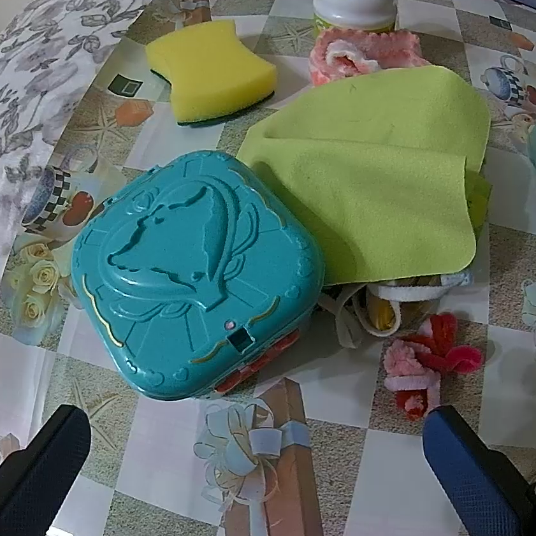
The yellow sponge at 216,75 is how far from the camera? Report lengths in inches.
9.3 in.
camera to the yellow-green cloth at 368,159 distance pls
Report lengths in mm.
129 mm.
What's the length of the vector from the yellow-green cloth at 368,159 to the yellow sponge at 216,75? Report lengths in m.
0.163 m.
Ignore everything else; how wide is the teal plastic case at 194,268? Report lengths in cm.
7.8 cm.
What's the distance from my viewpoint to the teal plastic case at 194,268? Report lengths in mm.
127 mm.
